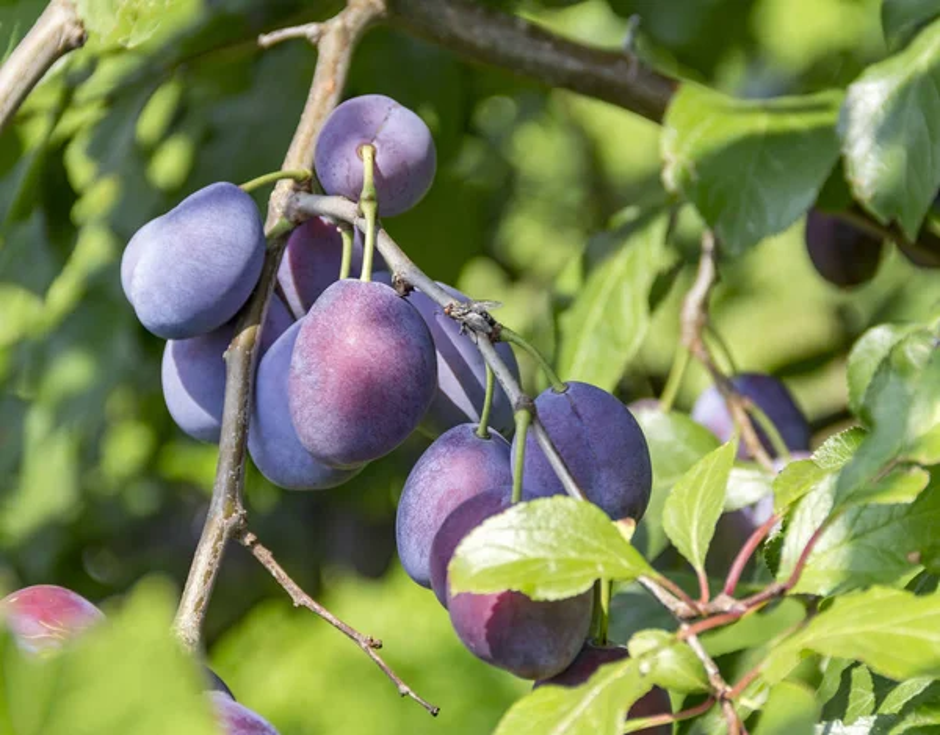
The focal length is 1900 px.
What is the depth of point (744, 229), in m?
0.67
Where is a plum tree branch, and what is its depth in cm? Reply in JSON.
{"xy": [442, 300], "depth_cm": 47.6}
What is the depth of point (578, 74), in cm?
74.4
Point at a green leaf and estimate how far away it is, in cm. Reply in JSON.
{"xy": [544, 550], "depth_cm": 42.5}
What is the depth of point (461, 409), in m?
0.55
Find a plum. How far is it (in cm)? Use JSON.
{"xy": [506, 611], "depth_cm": 44.5}
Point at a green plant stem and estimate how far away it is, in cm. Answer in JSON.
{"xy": [368, 207], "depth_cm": 51.1}
